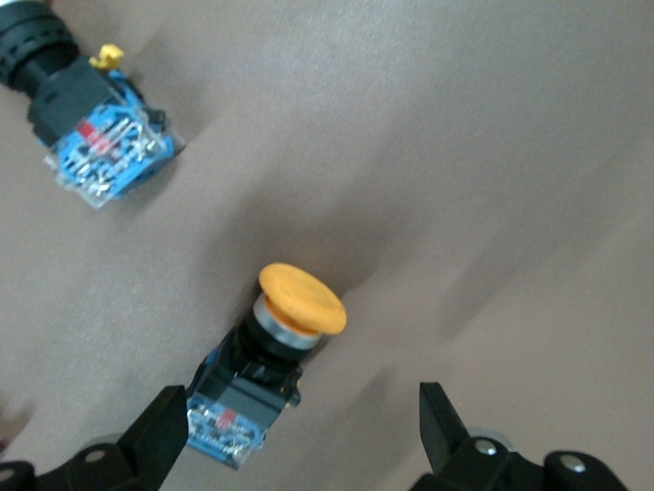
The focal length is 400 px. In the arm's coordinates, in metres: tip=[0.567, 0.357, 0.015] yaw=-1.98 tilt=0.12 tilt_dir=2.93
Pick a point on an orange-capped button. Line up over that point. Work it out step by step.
Orange-capped button: pixel (277, 349)
Where the gripper would land: (303, 391)
Error right in the image ≈ -0.009 m
Error up in the image ≈ 0.026 m
Image right, in the arm's axes = (cos(yaw), sin(yaw)) = (cos(-1.98), sin(-1.98)) = (-0.398, -0.917)
Image up, in the arm's axes = (-sin(yaw), cos(yaw)) = (0.917, -0.398)
Move = error right * image right + error up * image up = -0.009 * (-0.398, -0.917) + 0.026 * (0.917, -0.398) = (0.027, -0.002) m
Goal = tip + move = (0.567, 0.357) + (0.027, -0.002) = (0.594, 0.355) m
Distance to move = sqrt(0.027^2 + (-0.002)^2) = 0.027 m
Lined up already (within 0.02 m)? 0.027 >= 0.02, so no
